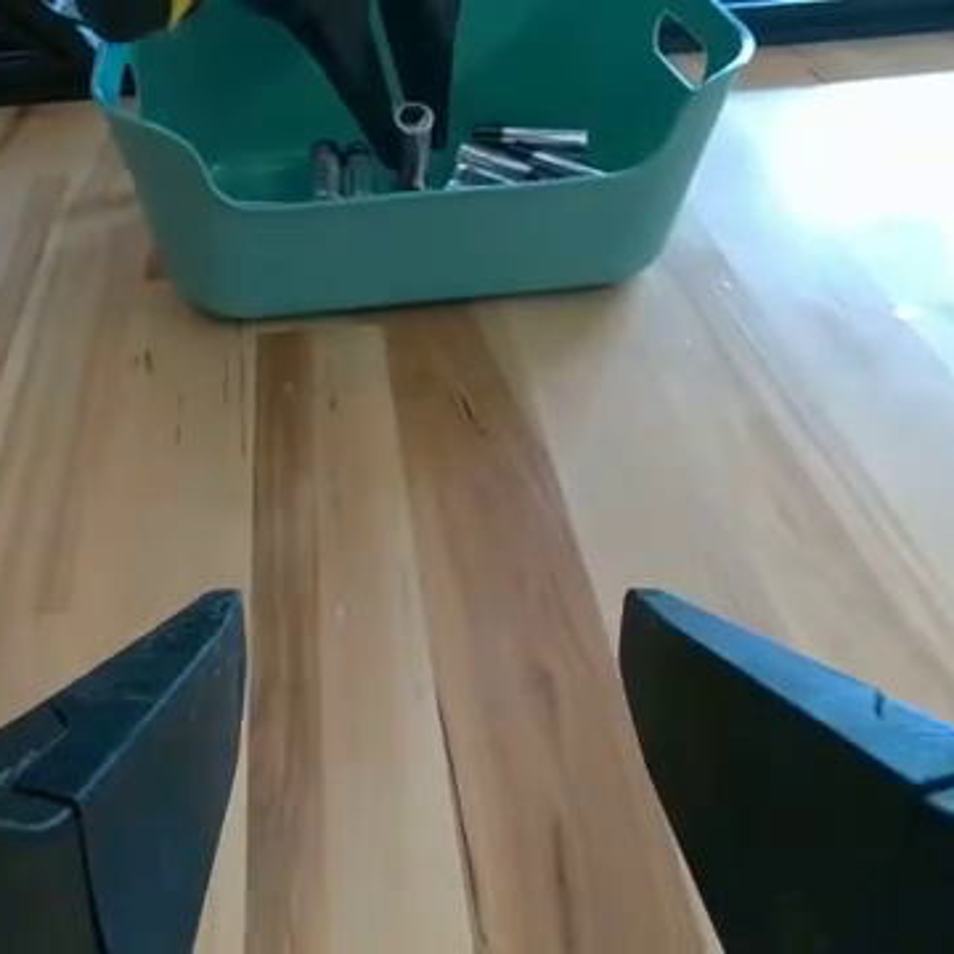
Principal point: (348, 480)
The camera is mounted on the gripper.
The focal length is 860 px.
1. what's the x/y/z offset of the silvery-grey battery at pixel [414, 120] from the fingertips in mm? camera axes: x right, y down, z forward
(8, -150, 205)
